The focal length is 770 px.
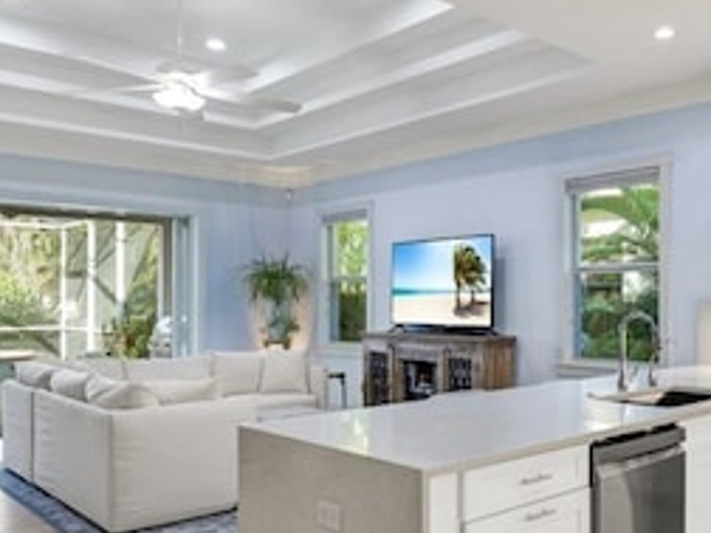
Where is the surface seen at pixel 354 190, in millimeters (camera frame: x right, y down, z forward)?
(55, -802, 8333)

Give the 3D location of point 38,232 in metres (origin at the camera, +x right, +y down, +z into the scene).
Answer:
(-3.91, -0.41, 10.72)

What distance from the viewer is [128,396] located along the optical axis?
4.69 m

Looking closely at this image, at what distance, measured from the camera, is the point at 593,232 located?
579 cm

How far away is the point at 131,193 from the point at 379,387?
10.7 feet

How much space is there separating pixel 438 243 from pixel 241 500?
4449mm

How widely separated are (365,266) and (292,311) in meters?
1.14

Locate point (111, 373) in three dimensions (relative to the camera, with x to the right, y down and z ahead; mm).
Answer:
(-1879, 875, 6585)

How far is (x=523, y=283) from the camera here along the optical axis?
626 cm

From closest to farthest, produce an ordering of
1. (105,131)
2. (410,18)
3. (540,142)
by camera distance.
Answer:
1. (410,18)
2. (540,142)
3. (105,131)

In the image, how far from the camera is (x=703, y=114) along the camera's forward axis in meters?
4.93

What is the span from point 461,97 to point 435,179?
50.1 inches

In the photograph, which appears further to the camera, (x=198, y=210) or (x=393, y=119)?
(x=198, y=210)

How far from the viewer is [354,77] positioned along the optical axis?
21.1ft

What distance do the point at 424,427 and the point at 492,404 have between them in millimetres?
597

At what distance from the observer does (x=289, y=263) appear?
358 inches

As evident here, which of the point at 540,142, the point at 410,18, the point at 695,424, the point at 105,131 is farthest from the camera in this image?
the point at 105,131

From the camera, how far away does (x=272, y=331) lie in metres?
8.82

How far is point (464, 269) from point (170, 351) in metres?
3.69

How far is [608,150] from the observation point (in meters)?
5.61

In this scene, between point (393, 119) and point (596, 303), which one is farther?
point (393, 119)

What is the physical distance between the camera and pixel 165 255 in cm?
903

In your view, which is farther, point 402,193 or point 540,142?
point 402,193
